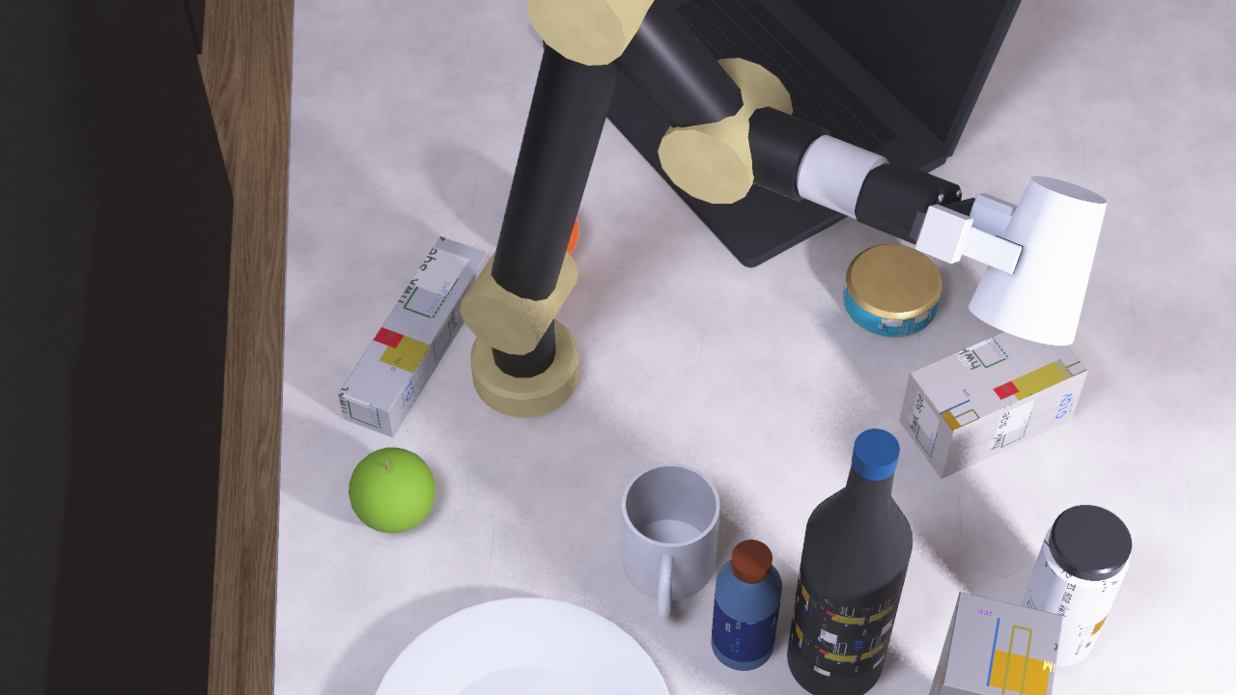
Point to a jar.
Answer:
(1080, 575)

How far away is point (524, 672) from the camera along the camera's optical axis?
1.457m

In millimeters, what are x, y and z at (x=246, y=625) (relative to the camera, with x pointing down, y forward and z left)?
(355, 2379, 474)

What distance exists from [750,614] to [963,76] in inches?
23.57

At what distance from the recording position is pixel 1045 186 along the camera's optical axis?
46.87 inches

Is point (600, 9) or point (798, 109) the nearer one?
point (600, 9)

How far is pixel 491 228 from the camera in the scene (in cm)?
173.0

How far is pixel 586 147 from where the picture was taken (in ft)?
4.360

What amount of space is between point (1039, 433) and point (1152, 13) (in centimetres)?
54.6

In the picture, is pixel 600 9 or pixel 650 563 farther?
pixel 650 563

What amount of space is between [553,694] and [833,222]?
53.8cm

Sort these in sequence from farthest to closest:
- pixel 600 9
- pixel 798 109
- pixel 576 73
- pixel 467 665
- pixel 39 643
pixel 798 109 > pixel 39 643 > pixel 467 665 > pixel 576 73 > pixel 600 9

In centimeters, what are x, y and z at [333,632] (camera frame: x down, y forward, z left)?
(22.7, 148.2, 22.6)

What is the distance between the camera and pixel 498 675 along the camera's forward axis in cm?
145.6

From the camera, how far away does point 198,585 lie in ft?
7.577

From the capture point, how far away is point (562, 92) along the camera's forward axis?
4.173ft

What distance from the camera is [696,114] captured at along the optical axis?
1272 millimetres

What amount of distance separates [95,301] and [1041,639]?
3.417 feet
